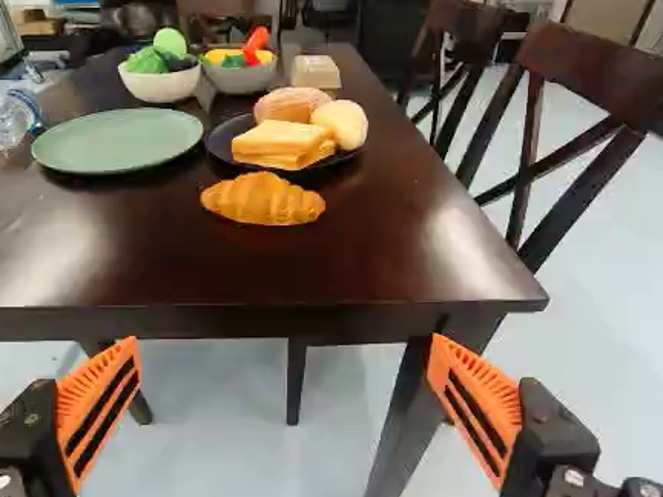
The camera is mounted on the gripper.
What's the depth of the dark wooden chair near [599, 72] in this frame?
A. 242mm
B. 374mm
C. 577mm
C
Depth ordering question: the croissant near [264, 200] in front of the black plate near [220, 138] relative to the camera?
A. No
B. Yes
B
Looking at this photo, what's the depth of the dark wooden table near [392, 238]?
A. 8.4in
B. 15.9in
B
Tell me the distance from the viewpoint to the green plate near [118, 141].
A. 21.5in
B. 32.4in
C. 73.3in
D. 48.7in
A
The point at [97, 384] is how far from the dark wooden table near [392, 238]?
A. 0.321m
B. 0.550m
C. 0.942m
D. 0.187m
A
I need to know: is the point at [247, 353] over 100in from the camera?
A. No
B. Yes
A
